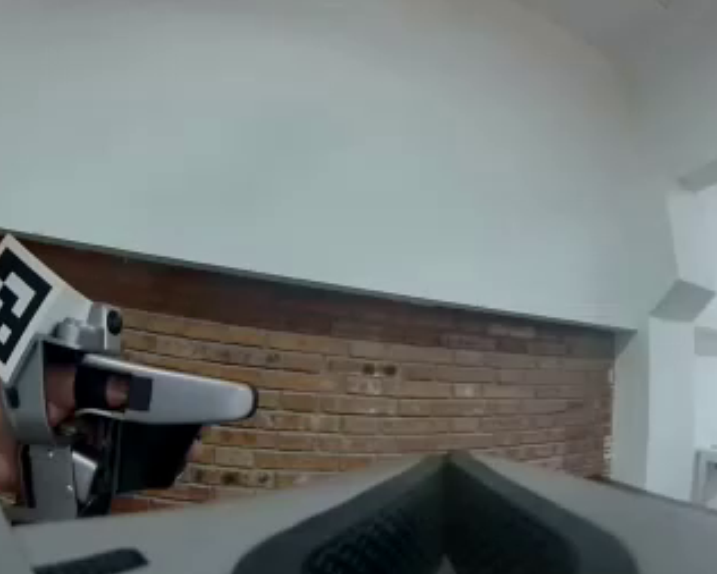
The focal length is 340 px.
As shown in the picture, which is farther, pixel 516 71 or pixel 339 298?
pixel 516 71

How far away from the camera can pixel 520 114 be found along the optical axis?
1.176 meters

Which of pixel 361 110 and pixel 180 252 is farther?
pixel 361 110

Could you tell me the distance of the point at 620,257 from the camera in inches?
46.11

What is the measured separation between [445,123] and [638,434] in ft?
4.808

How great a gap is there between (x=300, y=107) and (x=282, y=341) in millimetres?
691

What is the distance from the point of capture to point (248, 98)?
965 millimetres

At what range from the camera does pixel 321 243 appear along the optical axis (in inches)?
37.15

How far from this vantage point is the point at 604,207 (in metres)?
1.197

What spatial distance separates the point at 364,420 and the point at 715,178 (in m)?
1.823

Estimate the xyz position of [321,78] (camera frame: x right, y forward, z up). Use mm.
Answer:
(-144, 1023, 658)

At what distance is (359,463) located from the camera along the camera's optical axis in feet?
3.259

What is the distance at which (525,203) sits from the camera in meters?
1.103

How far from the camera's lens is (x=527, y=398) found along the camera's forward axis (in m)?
1.136

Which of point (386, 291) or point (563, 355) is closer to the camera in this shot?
point (386, 291)

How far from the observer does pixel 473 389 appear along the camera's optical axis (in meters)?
1.103

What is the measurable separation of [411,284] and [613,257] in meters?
0.920

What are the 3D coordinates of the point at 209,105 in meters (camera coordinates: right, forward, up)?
(-0.449, 0.941, 0.515)

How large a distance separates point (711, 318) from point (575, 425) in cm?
110.5

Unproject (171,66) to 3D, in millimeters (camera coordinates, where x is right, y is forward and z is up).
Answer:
(-599, 934, 651)

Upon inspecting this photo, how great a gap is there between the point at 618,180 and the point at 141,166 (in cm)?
181.3
